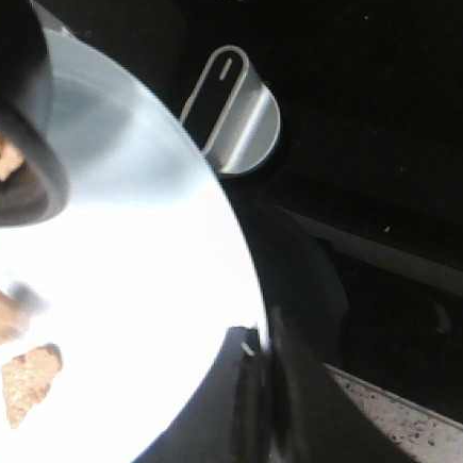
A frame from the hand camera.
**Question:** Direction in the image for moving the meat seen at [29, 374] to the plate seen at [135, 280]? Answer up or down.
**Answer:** Up

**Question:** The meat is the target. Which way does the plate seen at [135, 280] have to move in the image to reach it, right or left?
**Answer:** Left

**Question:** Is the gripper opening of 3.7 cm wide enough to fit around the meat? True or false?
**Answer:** True

